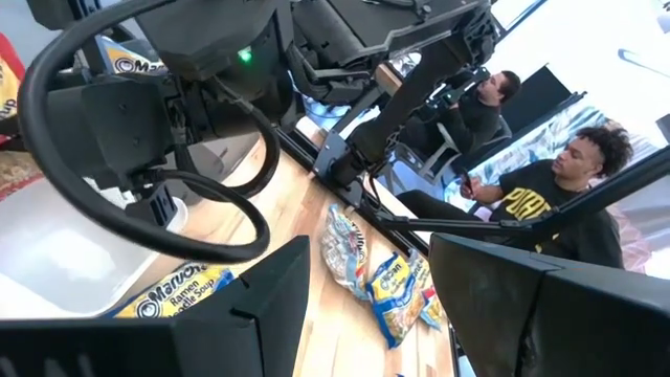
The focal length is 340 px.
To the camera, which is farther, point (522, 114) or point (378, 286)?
point (522, 114)

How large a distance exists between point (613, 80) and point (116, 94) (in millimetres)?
3969

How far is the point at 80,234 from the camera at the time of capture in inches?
12.51

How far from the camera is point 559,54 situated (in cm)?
318.2

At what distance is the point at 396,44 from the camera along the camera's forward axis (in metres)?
0.287

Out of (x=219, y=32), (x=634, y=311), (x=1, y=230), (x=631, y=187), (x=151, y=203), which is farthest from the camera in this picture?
(x=631, y=187)

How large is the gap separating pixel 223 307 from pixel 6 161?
0.275 metres

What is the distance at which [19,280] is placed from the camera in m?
0.265

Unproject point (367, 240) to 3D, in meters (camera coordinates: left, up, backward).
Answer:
(-0.061, -0.099, -0.703)

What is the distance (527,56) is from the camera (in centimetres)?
328.1

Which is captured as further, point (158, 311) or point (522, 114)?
point (522, 114)

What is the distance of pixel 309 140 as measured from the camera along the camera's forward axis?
2.374 feet

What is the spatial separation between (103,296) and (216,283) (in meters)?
0.101

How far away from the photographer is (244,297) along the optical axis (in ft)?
0.221

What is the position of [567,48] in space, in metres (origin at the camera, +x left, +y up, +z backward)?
(-2.152, 1.345, -3.142)

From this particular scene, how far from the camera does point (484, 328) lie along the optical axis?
0.239ft

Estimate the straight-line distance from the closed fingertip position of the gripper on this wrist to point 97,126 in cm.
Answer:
15.2

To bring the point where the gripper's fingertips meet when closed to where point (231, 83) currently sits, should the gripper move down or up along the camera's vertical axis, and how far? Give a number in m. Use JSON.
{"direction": "up", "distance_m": 0.081}

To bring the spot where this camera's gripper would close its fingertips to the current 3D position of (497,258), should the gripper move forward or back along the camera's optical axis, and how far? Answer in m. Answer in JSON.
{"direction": "back", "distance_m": 0.036}

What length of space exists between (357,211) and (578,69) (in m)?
3.493

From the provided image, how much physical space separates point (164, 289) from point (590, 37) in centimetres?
396.8

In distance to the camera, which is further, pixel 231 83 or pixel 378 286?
pixel 378 286

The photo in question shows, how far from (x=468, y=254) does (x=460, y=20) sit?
0.351 m

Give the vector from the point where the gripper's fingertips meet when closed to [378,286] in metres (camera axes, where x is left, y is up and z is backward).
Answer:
(-0.056, -0.136, -0.449)

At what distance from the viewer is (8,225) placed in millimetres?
283

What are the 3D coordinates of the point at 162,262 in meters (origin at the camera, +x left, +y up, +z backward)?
(0.190, -0.076, -0.366)

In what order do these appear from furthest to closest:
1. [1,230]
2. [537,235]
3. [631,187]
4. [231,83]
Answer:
[537,235], [631,187], [1,230], [231,83]
